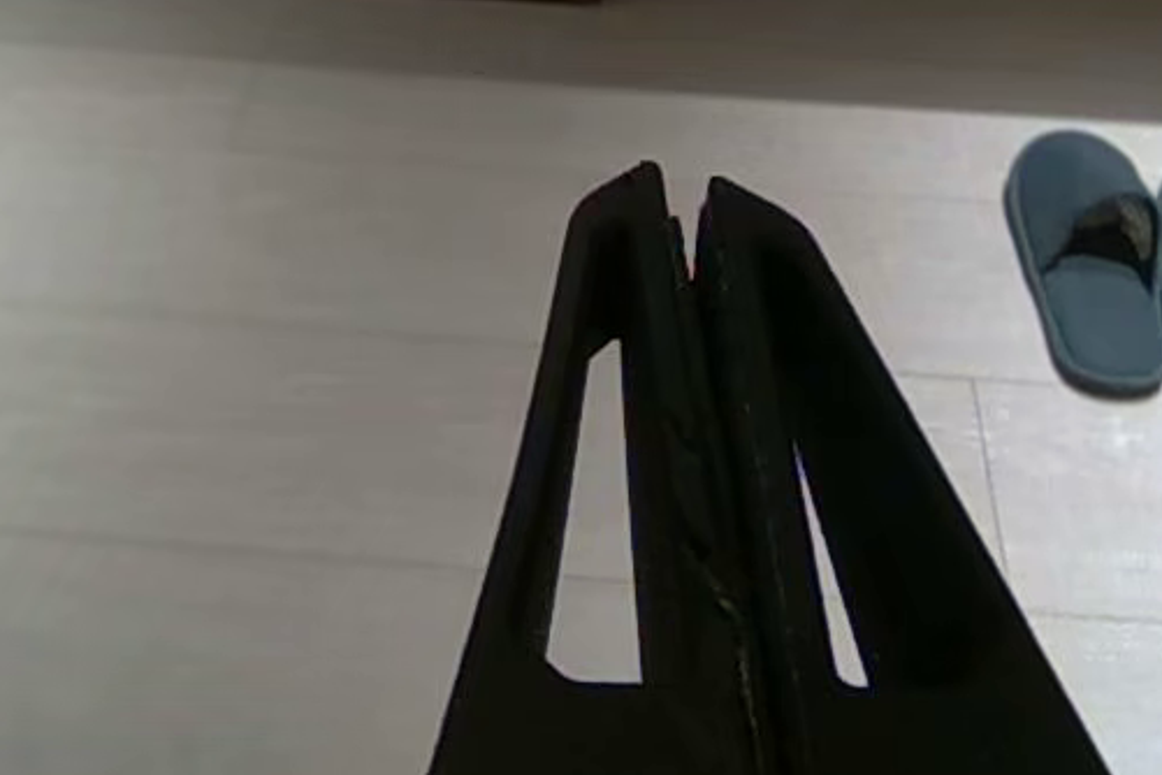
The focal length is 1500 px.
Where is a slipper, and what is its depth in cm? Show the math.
Location: (1084, 221)
Edges: (1033, 284), (1157, 245)
Apparent size = √((1157 − 1033)² + (284 − 245)²) = 130 px
Actual size ≈ 9.7 cm
Depth = focal length × actual size / apparent size = 1500 × 9.7 / 130 = 111.9 cm
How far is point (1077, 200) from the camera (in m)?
1.133
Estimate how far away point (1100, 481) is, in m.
0.982
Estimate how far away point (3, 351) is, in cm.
103.6
